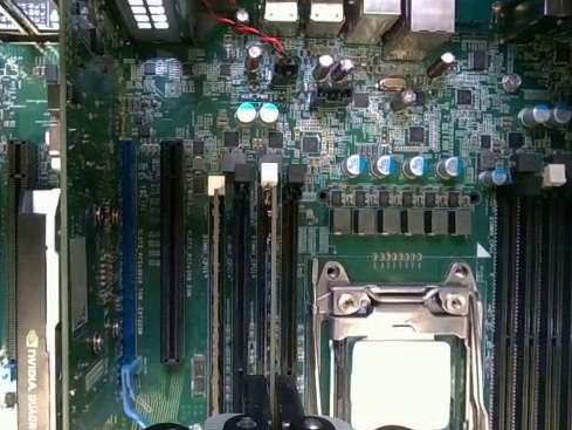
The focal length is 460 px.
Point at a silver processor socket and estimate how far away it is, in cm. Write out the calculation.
Location: (399, 362)
Edges: (331, 357), (480, 358)
Apparent size = √((480 − 331)² + (358 − 357)²) = 149 px
True size ≈ 6.5 cm
Distance from the camera = focal length × true size ÷ apparent size = 460 × 6.5 ÷ 149 = 20.1 cm
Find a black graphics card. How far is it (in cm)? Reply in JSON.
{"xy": [38, 338], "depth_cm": 12.4}
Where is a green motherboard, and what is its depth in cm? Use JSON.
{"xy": [376, 116], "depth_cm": 19.5}
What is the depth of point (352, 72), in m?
0.189
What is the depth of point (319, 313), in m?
0.194
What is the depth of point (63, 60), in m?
0.120
